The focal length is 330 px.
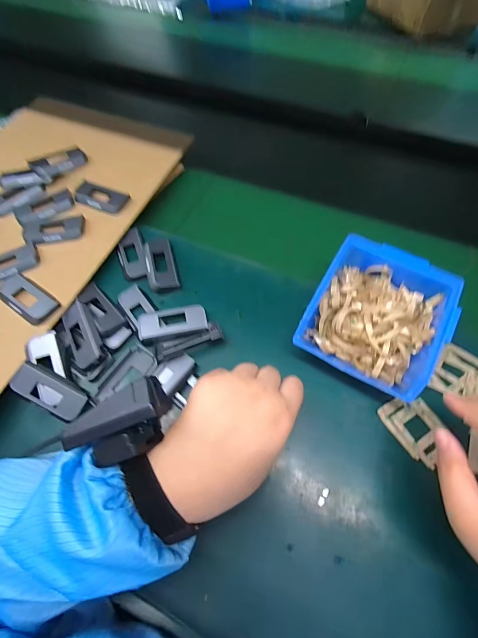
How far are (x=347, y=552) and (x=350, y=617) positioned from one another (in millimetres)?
43

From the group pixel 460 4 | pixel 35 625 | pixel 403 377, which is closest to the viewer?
pixel 35 625

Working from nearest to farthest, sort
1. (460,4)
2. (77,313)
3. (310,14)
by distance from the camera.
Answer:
1. (77,313)
2. (460,4)
3. (310,14)

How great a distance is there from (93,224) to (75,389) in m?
0.209

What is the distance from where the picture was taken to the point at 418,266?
0.333 metres

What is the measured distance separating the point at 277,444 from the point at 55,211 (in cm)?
40.2

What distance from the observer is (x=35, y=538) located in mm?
200

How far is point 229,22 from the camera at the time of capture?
0.763 meters

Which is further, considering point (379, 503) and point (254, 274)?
point (254, 274)

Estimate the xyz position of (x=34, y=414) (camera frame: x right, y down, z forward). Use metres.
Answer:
(-0.212, 0.099, 0.338)

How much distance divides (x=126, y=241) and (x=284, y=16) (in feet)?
2.326

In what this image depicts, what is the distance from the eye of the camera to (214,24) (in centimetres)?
76.7

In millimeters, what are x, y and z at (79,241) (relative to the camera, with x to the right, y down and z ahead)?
(-198, -96, 404)

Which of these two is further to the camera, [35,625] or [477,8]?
[477,8]

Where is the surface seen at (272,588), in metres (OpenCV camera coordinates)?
(0.027, 0.222, 0.269)

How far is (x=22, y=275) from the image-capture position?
378mm

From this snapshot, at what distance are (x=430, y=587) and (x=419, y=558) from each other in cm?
2.0

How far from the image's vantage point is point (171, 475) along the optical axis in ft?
0.706

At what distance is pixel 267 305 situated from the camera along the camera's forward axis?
14.96 inches

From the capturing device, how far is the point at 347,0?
0.703 m

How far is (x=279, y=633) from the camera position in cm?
25.2

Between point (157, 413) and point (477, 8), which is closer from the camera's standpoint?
point (157, 413)

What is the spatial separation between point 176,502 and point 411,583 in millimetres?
217
